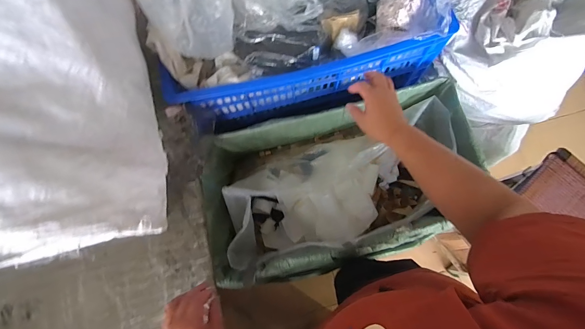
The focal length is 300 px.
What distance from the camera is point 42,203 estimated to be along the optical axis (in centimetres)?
36.6

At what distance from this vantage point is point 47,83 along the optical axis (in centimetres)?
41.3

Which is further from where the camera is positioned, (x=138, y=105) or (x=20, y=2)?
(x=138, y=105)

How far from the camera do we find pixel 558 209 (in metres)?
0.772

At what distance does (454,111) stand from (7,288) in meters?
1.001

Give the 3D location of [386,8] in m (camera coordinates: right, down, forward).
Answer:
(0.221, -0.364, 0.685)

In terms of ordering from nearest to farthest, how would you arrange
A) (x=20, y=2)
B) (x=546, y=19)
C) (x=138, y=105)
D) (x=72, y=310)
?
(x=20, y=2), (x=138, y=105), (x=72, y=310), (x=546, y=19)

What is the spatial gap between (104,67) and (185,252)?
1.137ft

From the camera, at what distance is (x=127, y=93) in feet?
1.649

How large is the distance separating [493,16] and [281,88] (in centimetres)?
55.0

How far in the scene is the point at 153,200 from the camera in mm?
519

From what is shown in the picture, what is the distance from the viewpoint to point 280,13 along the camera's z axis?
25.63 inches

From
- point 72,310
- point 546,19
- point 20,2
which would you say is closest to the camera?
point 20,2

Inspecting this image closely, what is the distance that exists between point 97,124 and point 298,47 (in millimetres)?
412

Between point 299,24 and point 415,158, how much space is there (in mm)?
402

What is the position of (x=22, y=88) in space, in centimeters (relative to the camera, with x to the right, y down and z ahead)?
(-32.9, -9.4, 38.7)

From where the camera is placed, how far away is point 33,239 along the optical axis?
354 mm

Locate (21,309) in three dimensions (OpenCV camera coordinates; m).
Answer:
(-0.494, 0.265, 0.591)

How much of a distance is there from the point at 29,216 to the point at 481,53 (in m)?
0.918

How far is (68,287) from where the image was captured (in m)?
0.592

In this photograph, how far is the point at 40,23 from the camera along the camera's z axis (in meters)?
0.394

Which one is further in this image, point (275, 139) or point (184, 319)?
point (275, 139)

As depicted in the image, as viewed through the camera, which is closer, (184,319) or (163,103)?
(184,319)
